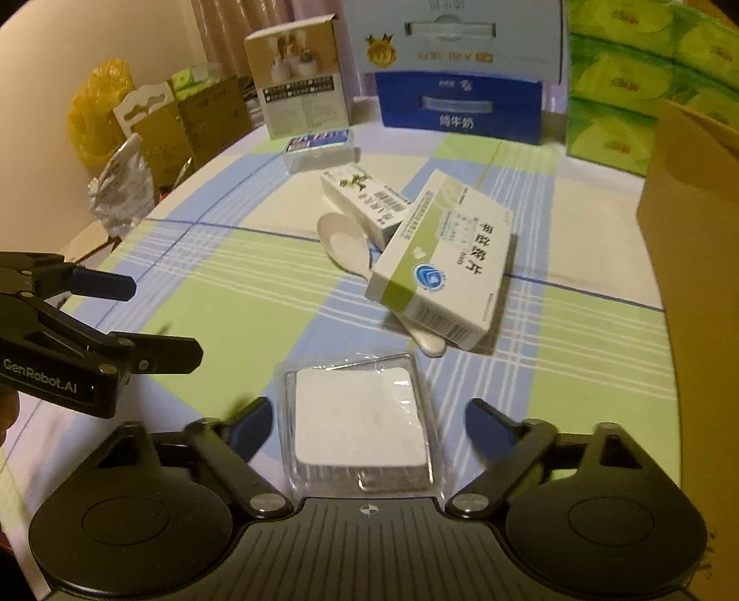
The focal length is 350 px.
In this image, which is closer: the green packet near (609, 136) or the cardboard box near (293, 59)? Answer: The green packet
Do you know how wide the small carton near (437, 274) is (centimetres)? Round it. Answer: Approx. 7 centimetres
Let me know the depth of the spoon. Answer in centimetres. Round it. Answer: Approx. 28 centimetres
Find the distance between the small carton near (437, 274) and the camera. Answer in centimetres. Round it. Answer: Approx. 19 centimetres
